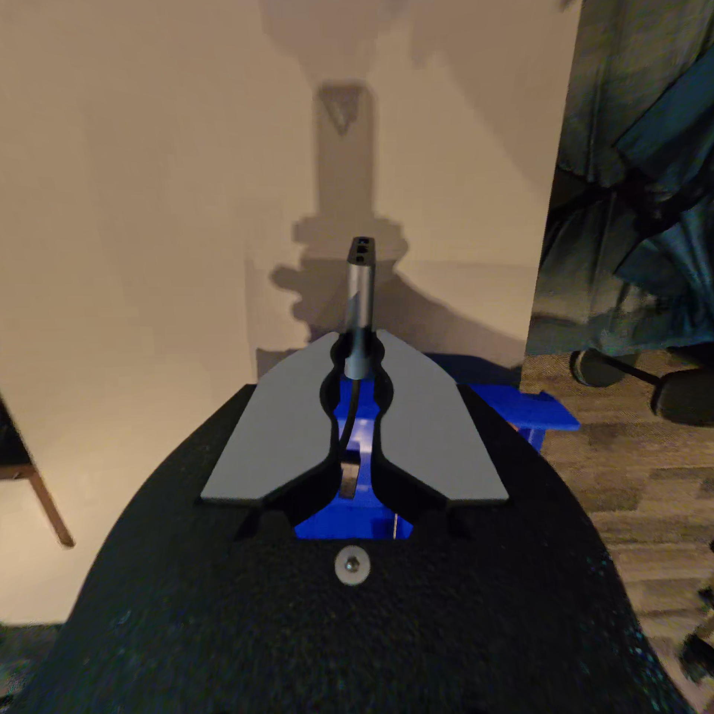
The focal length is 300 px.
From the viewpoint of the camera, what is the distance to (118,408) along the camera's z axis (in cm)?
34.3

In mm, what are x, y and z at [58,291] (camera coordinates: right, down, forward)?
(-297, -65, 297)

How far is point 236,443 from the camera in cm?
7.4

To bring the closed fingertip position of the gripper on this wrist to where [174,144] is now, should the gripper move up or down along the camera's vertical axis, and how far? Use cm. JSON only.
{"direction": "up", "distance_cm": 17.3}

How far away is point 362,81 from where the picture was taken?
0.245 m

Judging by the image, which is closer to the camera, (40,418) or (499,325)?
(499,325)

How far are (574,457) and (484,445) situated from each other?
1639 millimetres

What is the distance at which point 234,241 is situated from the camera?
0.934ft

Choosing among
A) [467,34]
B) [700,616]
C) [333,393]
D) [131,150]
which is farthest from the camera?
[700,616]

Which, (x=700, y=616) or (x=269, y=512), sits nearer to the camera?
(x=269, y=512)

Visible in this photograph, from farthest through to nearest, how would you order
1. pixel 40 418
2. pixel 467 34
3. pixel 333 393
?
pixel 40 418
pixel 467 34
pixel 333 393

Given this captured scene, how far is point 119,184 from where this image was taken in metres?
0.267

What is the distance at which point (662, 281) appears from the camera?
41.0 cm

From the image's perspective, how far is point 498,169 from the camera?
266 millimetres

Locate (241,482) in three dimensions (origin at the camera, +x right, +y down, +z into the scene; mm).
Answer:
(-25, 27, 65)

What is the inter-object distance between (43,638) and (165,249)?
2707 mm

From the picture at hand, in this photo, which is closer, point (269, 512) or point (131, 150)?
point (269, 512)

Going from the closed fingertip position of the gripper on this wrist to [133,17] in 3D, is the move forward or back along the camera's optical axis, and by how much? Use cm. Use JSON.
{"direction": "forward", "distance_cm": 8.6}

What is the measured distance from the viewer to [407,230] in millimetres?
283

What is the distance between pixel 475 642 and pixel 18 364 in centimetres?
47.5

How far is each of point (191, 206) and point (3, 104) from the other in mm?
158

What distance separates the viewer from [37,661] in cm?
175.4

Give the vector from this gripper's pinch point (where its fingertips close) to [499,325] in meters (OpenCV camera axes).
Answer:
(0.150, -0.023, 0.172)

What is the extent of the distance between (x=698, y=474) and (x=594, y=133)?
181.0cm

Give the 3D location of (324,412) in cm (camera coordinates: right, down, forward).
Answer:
(-0.9, 1.6, 8.4)

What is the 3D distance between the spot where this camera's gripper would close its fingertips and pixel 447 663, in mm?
116
